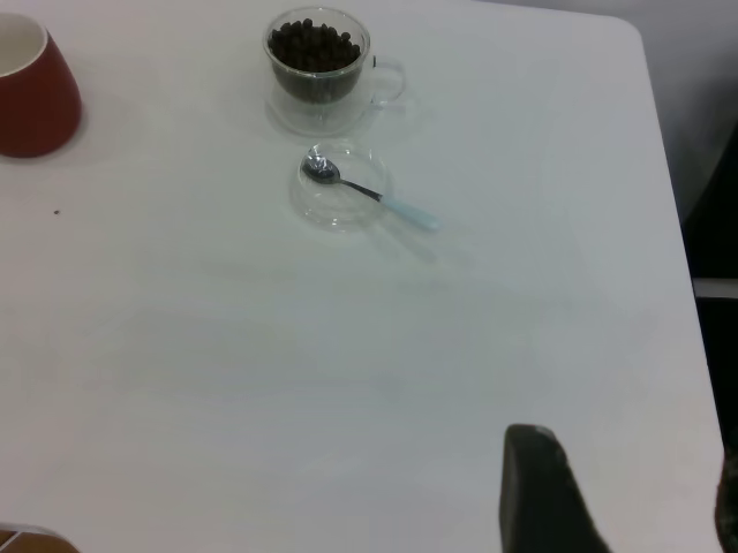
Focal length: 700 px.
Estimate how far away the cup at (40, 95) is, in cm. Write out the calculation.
Actual size ≈ 10.3 cm
Opposite edges: (40, 24), (40, 154)
Size in pixels = 154 - 24 = 130 px
Depth = focal length * actual size / size in pixels = 700 * 10.3 / 130 = 55.5 cm
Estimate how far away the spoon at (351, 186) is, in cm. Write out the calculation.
Actual size ≈ 12.7 cm
Opposite edges: (303, 160), (434, 231)
Size in pixels = sqrt((434 - 303)^2 + (231 - 160)^2) = 149 px
Depth = focal length * actual size / size in pixels = 700 * 12.7 / 149 = 59.7 cm
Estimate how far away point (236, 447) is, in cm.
46.7
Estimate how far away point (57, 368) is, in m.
0.488
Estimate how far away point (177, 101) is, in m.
0.626
